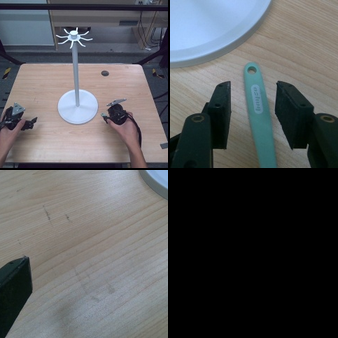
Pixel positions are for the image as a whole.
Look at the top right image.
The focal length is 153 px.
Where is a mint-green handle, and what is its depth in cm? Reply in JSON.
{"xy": [260, 112], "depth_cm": 12.4}
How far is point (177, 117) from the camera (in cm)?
13.2
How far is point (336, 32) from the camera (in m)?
0.150
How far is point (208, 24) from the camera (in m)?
0.147
